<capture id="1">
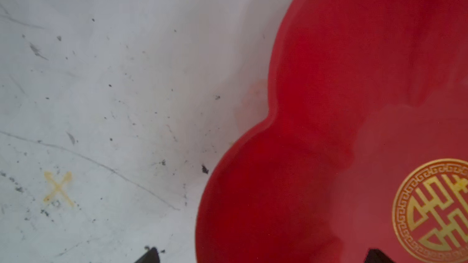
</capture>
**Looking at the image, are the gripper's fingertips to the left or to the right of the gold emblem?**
left

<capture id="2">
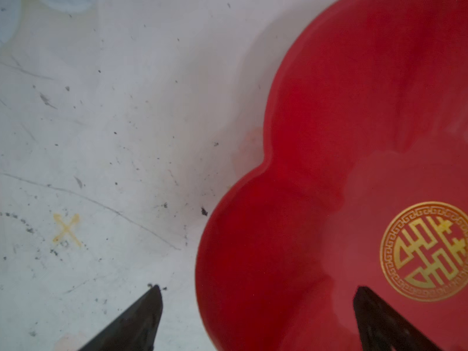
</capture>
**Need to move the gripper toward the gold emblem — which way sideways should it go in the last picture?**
right

